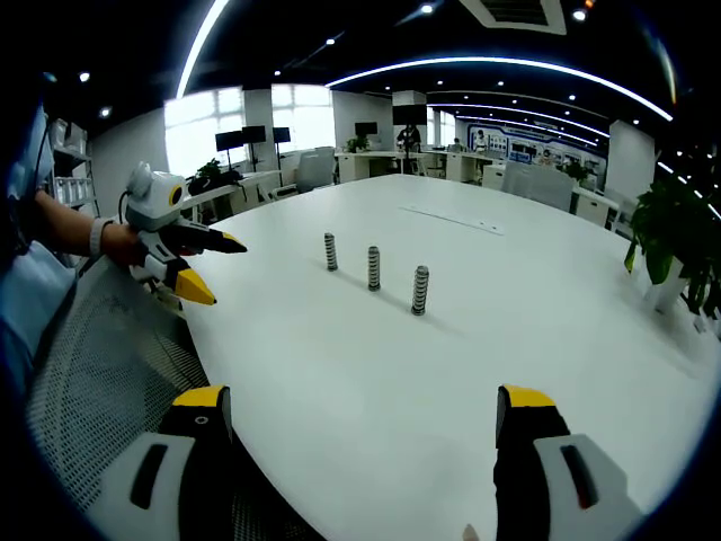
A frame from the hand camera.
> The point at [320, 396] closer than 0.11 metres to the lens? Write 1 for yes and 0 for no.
0
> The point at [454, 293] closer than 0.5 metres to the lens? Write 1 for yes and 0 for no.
1
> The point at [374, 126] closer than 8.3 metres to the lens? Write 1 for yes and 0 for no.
1
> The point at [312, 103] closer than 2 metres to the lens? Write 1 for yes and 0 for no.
0
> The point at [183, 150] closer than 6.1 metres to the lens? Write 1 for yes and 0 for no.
1
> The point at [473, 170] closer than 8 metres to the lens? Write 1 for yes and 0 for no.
1
